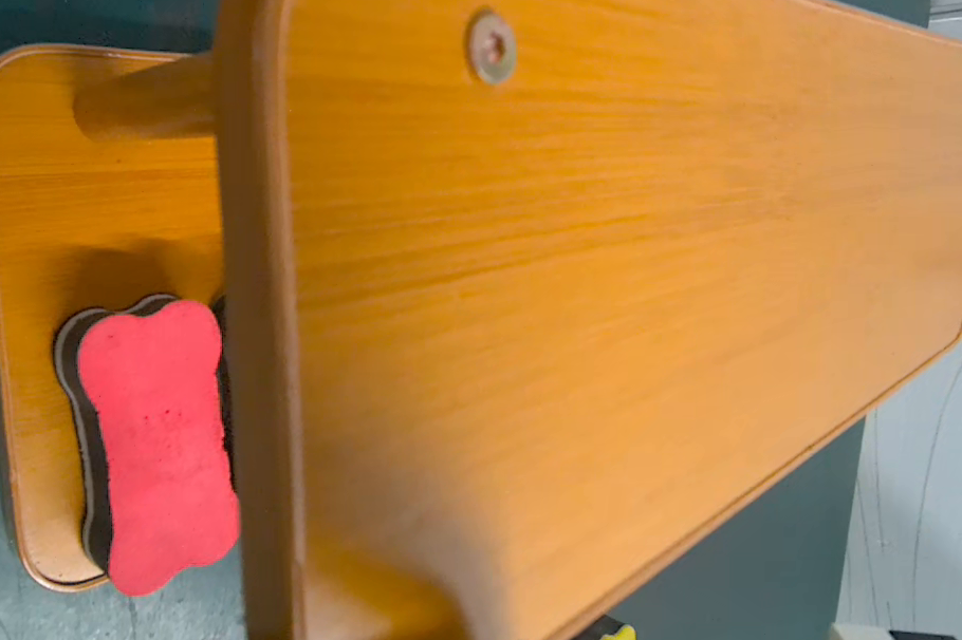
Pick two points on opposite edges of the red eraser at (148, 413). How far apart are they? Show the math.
Real span: about 6.8 cm
Edge pixels: (132, 309), (174, 575)
Apparent span = sqrt((174 - 132)^2 + (575 - 309)^2) = 269 px
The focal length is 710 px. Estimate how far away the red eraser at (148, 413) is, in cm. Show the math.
Distance = focal length * real span / apparent span = 710 * 6.8 / 269 = 17.9 cm
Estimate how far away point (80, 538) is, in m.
0.196
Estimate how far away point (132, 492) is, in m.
0.182
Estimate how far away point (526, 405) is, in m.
0.093
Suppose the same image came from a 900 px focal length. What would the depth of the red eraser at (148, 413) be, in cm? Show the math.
Distance = focal length * real span / apparent span = 900 * 6.8 / 269 = 22.8 cm
